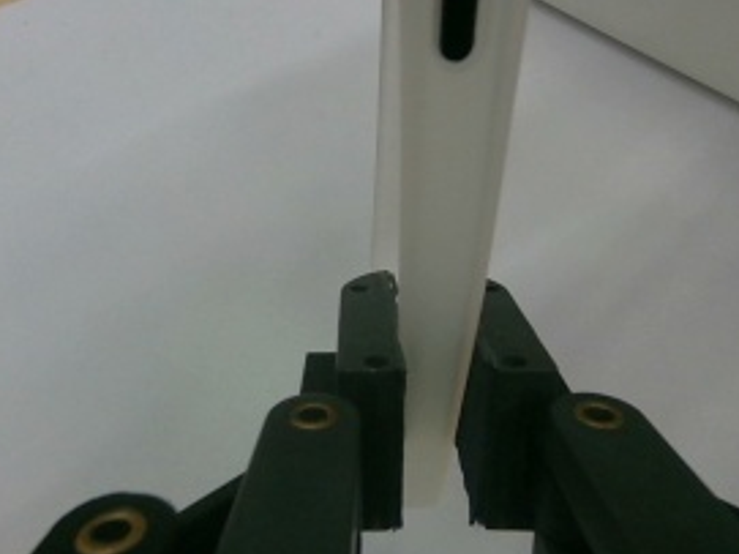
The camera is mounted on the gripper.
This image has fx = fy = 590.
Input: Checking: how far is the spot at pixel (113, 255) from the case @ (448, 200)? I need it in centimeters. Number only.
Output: 17.3
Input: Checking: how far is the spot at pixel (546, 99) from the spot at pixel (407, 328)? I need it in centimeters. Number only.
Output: 22.4
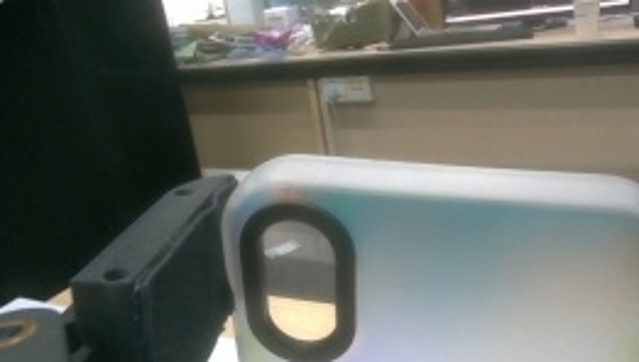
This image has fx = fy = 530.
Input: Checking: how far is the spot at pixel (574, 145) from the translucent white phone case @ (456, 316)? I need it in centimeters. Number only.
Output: 159.3
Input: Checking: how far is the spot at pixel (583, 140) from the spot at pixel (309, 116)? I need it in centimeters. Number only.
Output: 88.7
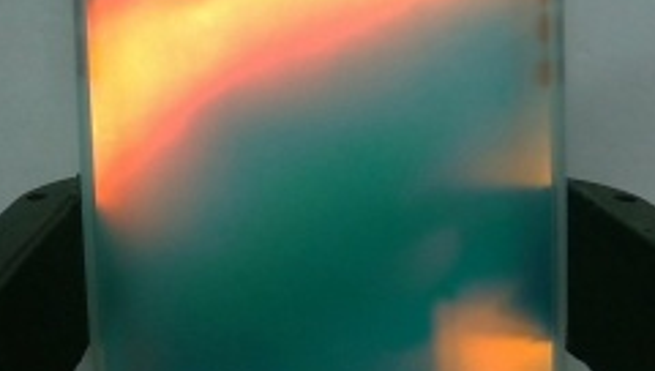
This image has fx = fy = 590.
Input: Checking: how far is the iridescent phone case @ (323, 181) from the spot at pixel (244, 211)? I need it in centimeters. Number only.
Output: 1.1
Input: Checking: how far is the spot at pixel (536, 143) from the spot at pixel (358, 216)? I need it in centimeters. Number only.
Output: 2.4
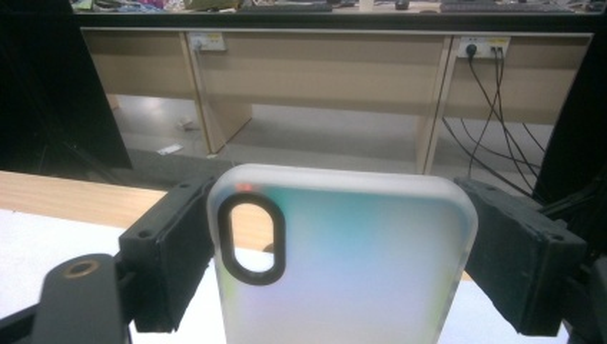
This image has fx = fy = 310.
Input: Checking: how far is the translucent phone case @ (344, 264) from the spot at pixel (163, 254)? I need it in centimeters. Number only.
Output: 4.6
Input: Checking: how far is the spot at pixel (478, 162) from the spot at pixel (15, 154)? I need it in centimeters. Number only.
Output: 217.6
